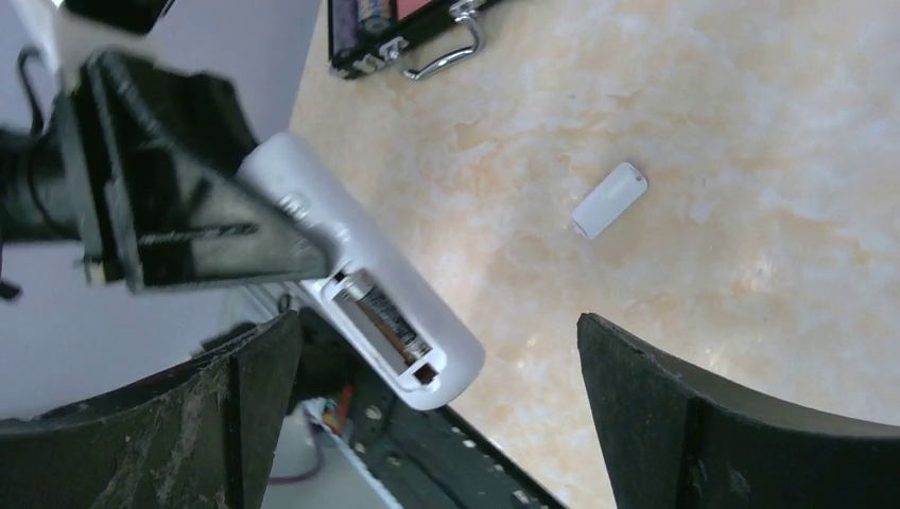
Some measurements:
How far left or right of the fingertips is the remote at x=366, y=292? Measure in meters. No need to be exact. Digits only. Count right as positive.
-0.03
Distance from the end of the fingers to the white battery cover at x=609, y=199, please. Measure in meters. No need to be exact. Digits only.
0.24
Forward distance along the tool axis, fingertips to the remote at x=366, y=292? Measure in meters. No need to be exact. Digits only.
0.04
